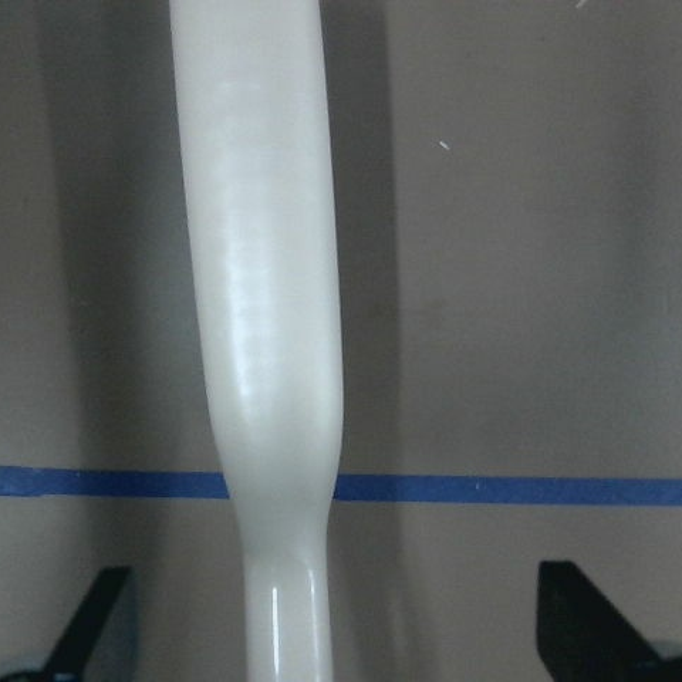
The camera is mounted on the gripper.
Say the move that gets the fingers lined up with the brush handle near <249, 56>. Use inches.
=> 0.8 inches left and 5.0 inches up to line up with the brush handle near <249, 56>.
What's the approach distance from the fingertips to the brush handle near <249, 56>, in inches?
=> About 0.5 inches, forward only.
